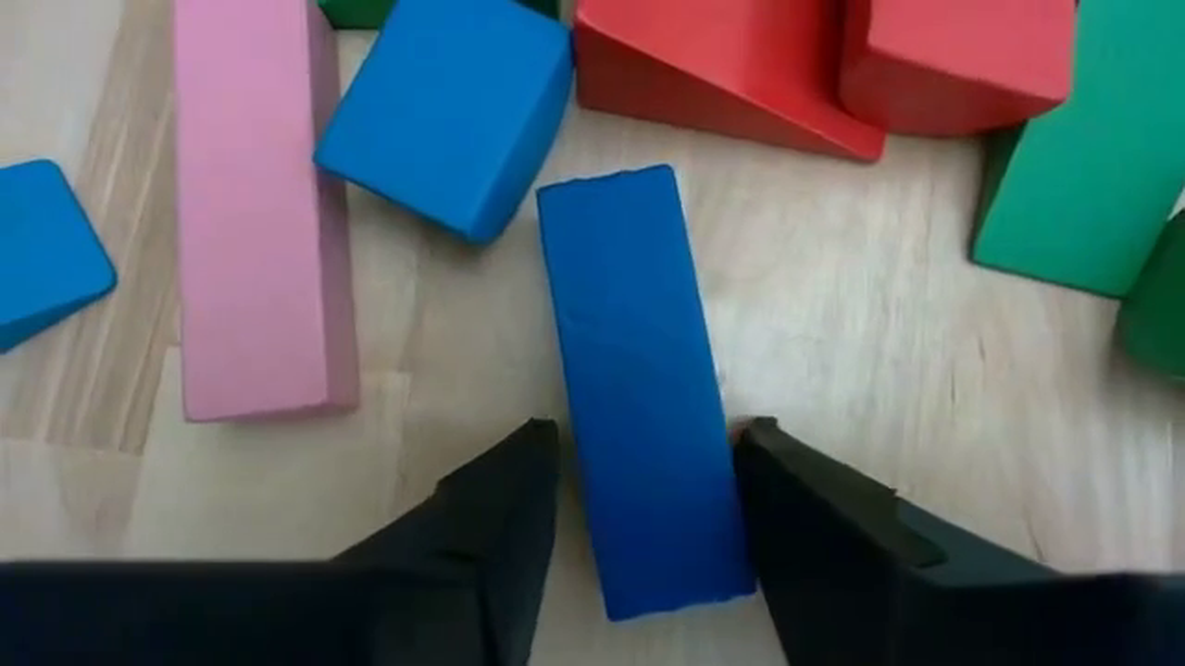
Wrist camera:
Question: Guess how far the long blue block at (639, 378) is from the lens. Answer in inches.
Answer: 3.8 inches.

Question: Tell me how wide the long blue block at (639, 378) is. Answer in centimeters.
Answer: 2.4 centimeters.

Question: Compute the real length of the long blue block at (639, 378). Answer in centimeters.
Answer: 7.0 centimeters.

